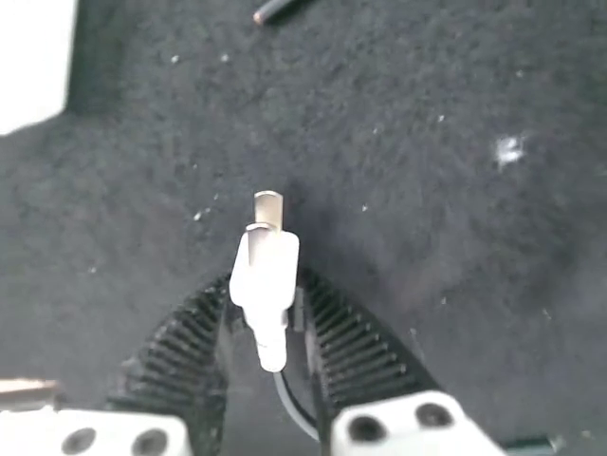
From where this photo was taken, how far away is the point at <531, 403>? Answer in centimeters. 14.6 centimeters
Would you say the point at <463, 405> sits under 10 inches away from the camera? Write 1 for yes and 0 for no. 1
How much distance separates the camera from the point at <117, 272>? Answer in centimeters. 12.7 centimeters
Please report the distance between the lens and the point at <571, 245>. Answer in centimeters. 11.6 centimeters
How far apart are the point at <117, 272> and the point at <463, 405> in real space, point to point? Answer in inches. 4.8 inches
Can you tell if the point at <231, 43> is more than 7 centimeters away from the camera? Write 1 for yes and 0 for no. 1
